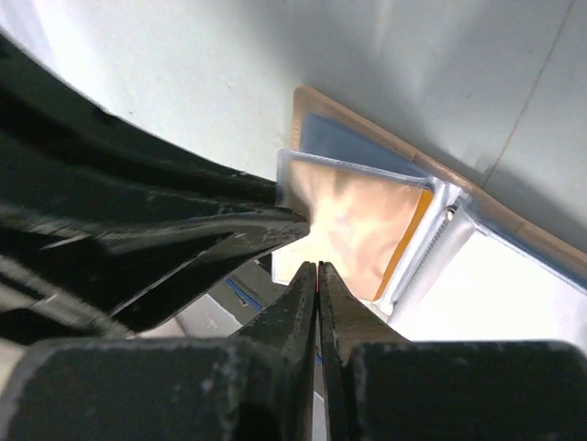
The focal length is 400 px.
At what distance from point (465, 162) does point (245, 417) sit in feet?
0.41

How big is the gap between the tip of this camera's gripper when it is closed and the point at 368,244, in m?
0.03

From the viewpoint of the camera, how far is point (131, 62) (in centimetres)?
26.6

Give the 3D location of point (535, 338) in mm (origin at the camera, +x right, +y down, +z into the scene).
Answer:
(97, 47, 150)

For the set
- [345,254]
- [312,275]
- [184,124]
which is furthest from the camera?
[184,124]

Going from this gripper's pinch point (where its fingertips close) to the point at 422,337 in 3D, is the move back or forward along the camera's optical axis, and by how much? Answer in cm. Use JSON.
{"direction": "forward", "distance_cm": 4.8}

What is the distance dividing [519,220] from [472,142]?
0.100 ft

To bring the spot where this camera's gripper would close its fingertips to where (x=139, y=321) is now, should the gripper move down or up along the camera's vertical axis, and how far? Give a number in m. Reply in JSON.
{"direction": "down", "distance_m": 0.021}

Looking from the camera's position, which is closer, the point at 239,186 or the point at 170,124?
the point at 239,186

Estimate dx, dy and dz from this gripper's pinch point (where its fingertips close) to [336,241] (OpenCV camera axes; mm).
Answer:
(10, -9, 23)

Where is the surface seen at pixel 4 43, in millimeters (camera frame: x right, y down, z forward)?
(-73, -45, 104)

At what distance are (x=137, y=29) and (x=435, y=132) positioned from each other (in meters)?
0.19

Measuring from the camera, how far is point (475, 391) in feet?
0.10

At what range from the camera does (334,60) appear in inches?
5.83

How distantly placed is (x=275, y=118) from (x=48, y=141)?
10.3 cm

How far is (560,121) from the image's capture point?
104mm

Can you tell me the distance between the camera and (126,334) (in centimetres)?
15.1

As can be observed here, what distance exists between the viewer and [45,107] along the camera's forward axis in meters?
0.11

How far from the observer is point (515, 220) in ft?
0.42

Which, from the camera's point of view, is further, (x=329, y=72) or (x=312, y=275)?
(x=329, y=72)

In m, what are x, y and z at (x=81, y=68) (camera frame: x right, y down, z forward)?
(-0.175, -0.126, 0.337)

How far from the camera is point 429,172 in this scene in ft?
0.47

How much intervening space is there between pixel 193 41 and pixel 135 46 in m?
0.07

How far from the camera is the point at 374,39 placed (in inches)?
5.19

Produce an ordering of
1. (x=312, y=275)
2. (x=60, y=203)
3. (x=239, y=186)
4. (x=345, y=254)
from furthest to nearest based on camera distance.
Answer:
(x=345, y=254), (x=239, y=186), (x=312, y=275), (x=60, y=203)

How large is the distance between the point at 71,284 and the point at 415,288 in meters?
0.13

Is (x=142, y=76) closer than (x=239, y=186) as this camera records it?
No
